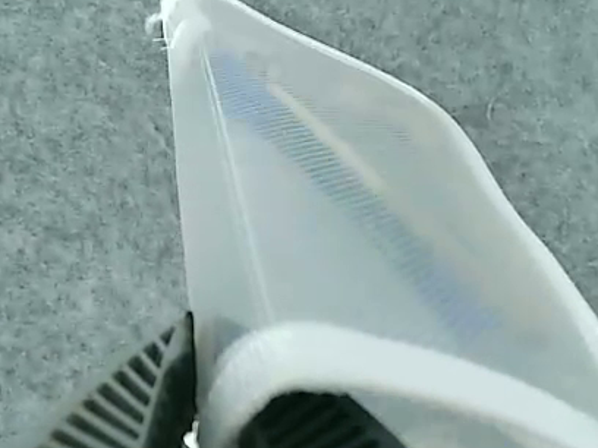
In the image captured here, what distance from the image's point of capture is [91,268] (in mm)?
249

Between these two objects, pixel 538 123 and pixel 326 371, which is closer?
pixel 326 371

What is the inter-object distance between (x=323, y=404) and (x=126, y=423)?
0.097 ft

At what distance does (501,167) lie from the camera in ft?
0.971

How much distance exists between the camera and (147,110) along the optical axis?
0.261 meters

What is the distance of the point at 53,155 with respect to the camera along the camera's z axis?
0.253 metres

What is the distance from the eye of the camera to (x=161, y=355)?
11.7 cm

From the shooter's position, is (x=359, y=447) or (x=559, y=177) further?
(x=559, y=177)

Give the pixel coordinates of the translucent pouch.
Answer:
[358, 232]

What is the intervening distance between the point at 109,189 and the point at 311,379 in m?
0.174

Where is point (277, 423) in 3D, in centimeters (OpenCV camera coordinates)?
(-0.3, 3.0, 9.7)

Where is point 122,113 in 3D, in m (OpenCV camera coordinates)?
(-0.069, -0.043, 0.259)

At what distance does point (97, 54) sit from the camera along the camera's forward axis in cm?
26.4

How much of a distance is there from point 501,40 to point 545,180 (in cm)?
6.4

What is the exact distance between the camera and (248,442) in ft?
0.321

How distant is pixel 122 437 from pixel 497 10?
0.266 metres

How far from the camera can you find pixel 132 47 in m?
0.268
